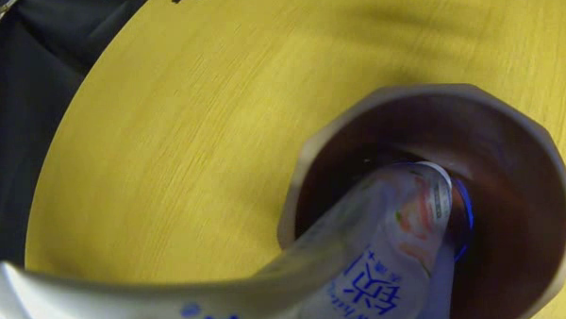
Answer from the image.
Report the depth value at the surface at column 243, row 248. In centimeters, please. Somewhere near 20.7cm.
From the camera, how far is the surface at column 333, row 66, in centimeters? I'd estimate 22.2cm.
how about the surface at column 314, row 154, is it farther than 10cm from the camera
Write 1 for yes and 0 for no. 0
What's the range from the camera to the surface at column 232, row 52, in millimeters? About 268mm.
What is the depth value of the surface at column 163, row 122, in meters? Approximately 0.273m.
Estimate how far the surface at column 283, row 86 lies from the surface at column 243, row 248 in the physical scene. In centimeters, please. Around 14.1cm.
